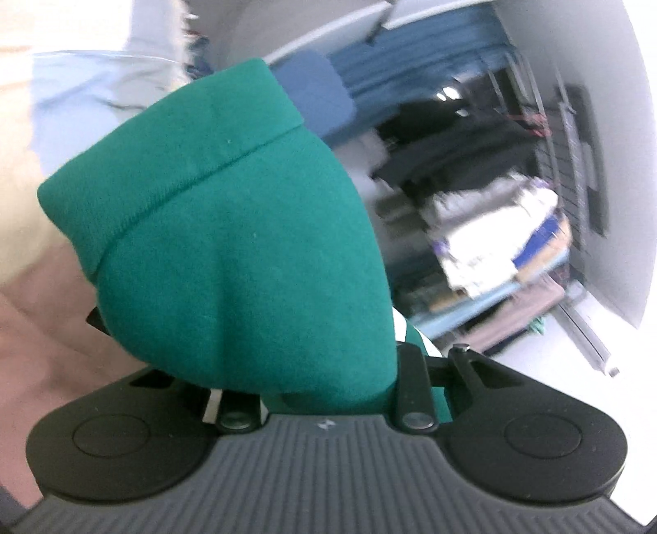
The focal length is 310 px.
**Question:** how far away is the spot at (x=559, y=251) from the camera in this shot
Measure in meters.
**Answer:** roughly 1.45 m

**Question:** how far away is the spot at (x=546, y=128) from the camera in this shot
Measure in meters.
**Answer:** roughly 1.56 m

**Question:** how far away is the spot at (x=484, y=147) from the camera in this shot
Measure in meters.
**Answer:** roughly 1.21 m

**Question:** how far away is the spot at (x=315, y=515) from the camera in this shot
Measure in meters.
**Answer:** roughly 0.04 m

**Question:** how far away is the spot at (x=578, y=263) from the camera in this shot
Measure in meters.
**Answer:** roughly 1.90 m

